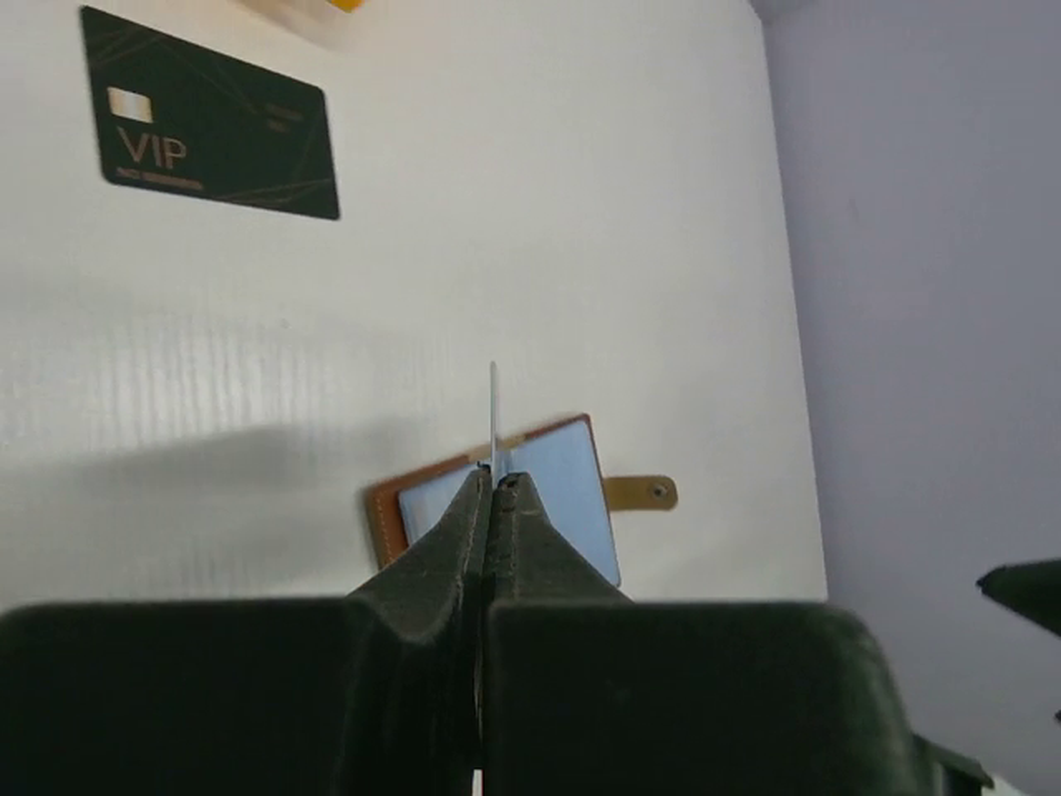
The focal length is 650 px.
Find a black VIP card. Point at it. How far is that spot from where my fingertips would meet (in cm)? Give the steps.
Where the fingertips would meet: pixel (506, 488), depth ~ 14.9 cm
Black VIP card: pixel (196, 123), depth ~ 21.3 cm
Ahead = object depth - fingertip depth = 21.3 - 14.9 = 6.4 cm
Right of the fingertips ~ -10.6 cm
Down from the fingertips ~ -11.3 cm
Distance = sqrt(ahead**2 + right**2 + down**2) = sqrt(6.4**2 + (-10.6)**2 + (-11.3)**2) = 16.8 cm
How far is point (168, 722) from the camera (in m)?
0.030
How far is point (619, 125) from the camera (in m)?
0.455
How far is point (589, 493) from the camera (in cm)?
35.2
